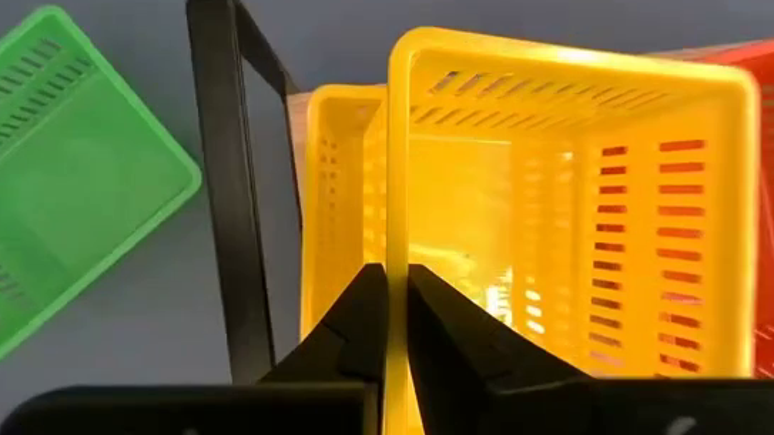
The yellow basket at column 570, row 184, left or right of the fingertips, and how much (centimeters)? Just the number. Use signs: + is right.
+6.6
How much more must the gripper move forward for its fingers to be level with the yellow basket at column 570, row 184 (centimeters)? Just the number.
6.8
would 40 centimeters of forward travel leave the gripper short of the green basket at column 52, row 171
no
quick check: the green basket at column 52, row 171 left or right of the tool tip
left
